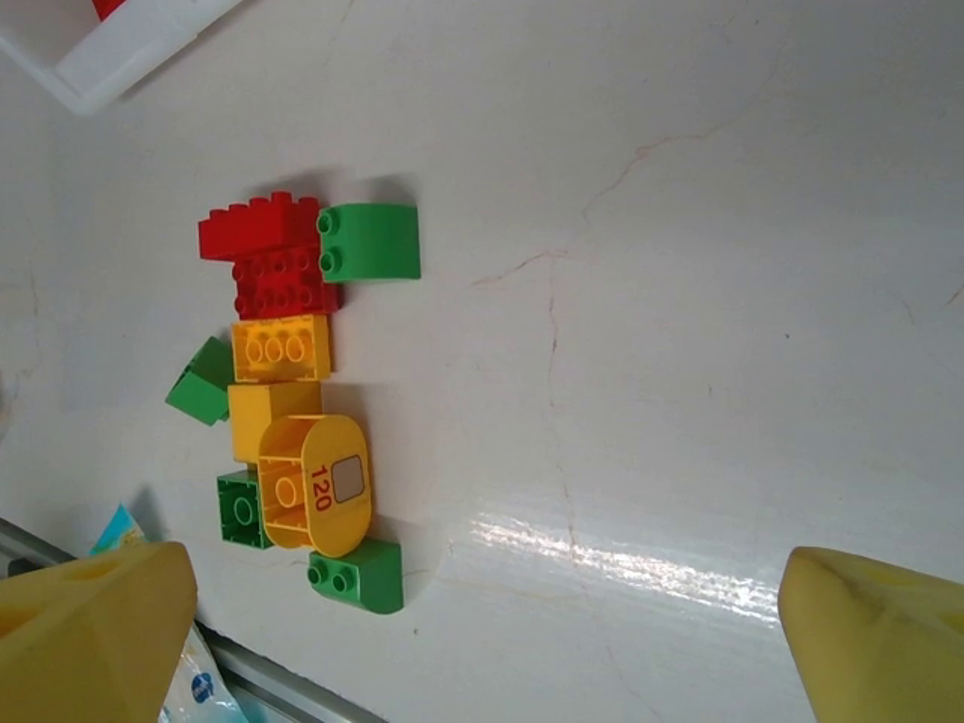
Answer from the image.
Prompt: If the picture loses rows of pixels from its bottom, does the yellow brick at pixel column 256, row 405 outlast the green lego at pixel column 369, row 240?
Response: no

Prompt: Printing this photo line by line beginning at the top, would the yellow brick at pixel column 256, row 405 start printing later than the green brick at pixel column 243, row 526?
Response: no

